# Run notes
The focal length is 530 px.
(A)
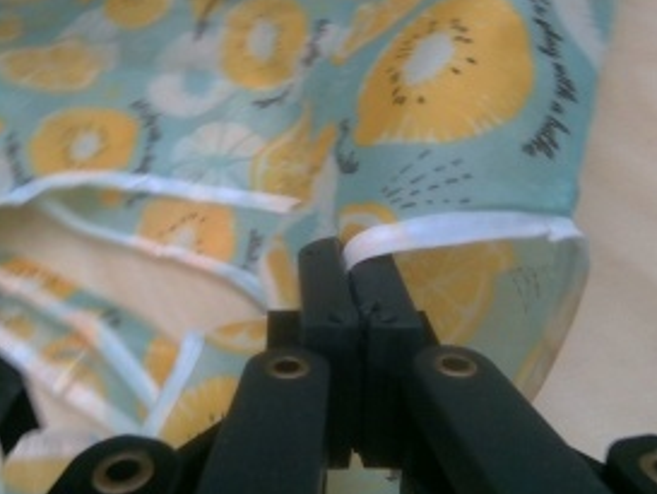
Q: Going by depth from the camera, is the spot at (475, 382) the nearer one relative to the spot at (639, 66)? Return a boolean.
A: True
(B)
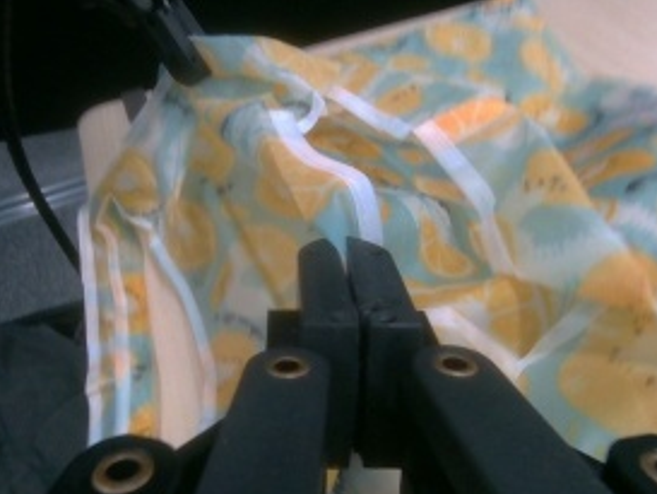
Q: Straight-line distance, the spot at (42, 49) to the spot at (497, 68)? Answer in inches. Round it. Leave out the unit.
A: 37
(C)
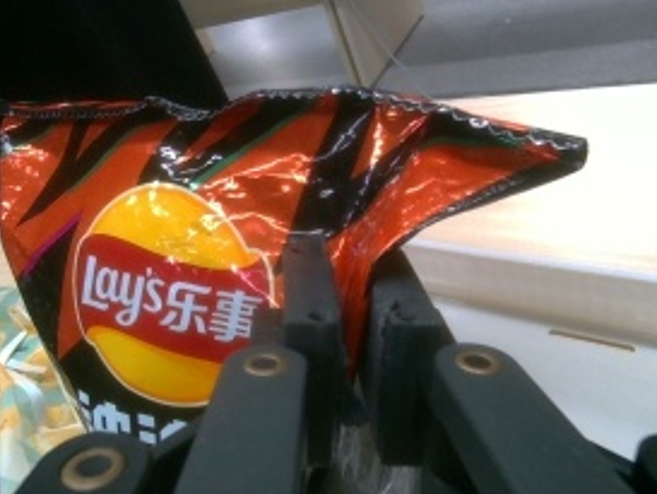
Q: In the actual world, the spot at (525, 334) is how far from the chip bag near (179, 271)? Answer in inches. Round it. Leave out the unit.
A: 8
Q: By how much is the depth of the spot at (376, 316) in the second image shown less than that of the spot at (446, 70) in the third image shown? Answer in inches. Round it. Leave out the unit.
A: 60
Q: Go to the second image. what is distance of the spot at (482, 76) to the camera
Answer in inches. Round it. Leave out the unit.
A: 17
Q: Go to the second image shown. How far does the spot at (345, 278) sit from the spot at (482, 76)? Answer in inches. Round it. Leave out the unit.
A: 15
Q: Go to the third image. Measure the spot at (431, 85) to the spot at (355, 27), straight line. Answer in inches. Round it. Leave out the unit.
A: 12
